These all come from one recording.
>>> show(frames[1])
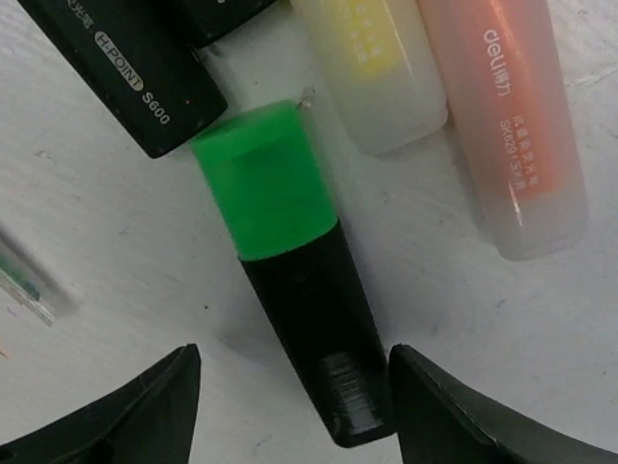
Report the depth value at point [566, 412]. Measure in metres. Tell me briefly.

Its depth is about 0.166 m.

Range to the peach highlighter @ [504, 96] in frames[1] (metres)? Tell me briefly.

About 0.113 m from the camera.

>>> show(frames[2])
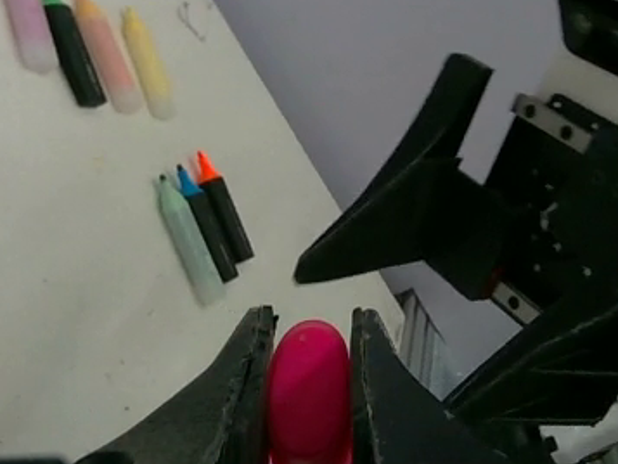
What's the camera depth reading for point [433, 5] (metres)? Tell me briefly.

It's about 0.751 m away.

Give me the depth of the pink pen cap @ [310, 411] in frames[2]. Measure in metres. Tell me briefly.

It's about 0.117 m away.

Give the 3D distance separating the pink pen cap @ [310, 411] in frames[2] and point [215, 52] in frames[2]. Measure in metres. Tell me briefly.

Straight line: 0.640 m.

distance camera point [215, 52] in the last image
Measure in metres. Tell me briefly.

The depth is 0.710 m.

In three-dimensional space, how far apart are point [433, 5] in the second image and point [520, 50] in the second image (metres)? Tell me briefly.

I'd say 0.112 m.

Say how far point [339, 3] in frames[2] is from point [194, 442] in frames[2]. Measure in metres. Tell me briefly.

I get 0.753 m.

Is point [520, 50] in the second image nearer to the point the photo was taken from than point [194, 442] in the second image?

no

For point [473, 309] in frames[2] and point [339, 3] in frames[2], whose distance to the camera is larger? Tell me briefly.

Point [473, 309] in frames[2] is the more distant one.

